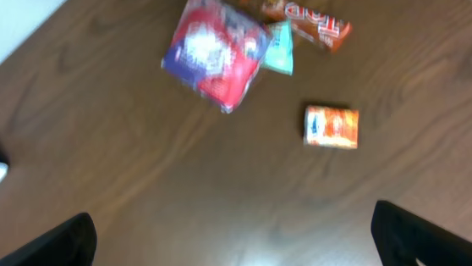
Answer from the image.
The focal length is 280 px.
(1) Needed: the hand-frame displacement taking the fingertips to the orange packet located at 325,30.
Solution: Move 5.8 inches right, 1.5 inches up and 14.5 inches forward.
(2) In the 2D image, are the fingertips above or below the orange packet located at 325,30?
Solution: In the 2D image, the fingertips are below the orange packet located at 325,30.
